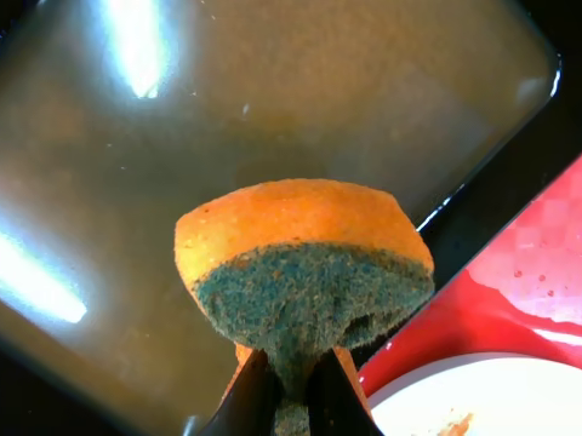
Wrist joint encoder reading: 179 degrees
Operator: What depth would a depth sensor at the camera report for the spot at (580, 356) (millimetres)?
Robot: 198 mm
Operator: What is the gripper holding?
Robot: a sponge
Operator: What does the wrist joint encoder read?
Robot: The wrist joint encoder reads 179 degrees.
Operator: Which is further into the scene, the spot at (150, 136) or the sponge at (306, 259)?
Robot: The spot at (150, 136)
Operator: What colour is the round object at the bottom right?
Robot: white
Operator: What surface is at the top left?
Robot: a shiny brownish-grey surface
